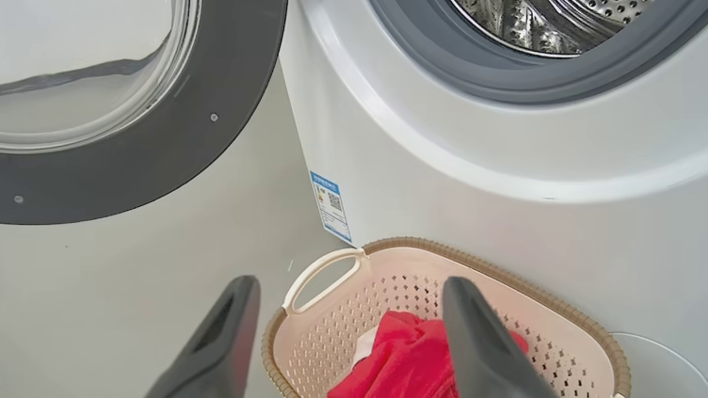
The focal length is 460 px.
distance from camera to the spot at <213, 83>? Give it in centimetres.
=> 48.8 centimetres
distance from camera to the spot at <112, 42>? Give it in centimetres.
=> 42.6 centimetres
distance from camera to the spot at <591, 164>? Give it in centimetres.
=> 37.8 centimetres
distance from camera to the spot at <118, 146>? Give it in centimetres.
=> 46.6 centimetres
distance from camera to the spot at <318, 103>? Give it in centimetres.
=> 60.1 centimetres
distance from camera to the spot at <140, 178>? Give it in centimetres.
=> 49.3 centimetres
